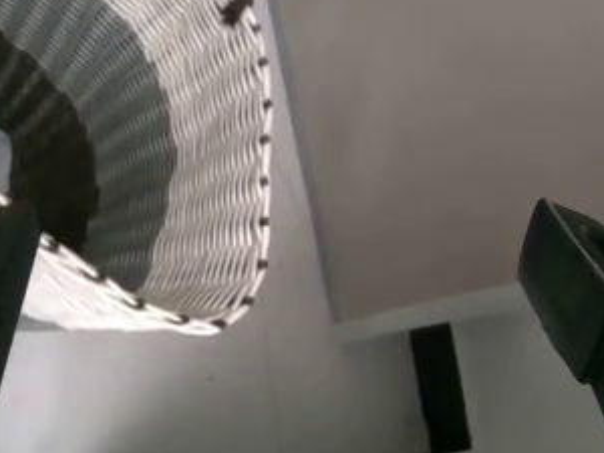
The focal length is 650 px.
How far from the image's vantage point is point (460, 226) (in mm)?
1024

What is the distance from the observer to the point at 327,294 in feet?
3.807

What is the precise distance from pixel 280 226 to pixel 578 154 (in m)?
0.469

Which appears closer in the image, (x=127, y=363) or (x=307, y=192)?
(x=127, y=363)

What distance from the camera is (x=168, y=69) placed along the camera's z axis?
0.627m

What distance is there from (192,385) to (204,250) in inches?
17.44

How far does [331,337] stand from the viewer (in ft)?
3.746

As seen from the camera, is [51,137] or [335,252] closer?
[51,137]

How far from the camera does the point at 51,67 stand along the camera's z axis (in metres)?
0.701

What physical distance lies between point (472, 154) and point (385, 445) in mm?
532

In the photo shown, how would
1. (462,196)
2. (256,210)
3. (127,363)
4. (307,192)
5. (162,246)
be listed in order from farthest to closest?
(307,192) → (462,196) → (127,363) → (162,246) → (256,210)

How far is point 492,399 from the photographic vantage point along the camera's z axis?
1154 millimetres

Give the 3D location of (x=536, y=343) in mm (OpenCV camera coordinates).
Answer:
(376, 190, 1098)

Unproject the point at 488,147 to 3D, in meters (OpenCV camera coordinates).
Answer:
(0.272, -0.116, 1.003)

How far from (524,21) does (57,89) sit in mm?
664

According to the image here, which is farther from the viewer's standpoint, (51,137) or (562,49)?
(562,49)

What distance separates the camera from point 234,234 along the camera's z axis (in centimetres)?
52.6

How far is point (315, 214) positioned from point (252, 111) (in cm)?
64.9

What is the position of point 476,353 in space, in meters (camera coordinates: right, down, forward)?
(0.301, 0.223, 1.178)

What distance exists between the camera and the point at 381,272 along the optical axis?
1.100 metres

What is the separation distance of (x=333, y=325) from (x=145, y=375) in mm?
380

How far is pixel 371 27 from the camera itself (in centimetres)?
113.8

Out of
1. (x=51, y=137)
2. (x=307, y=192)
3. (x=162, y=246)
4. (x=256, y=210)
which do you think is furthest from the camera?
(x=307, y=192)
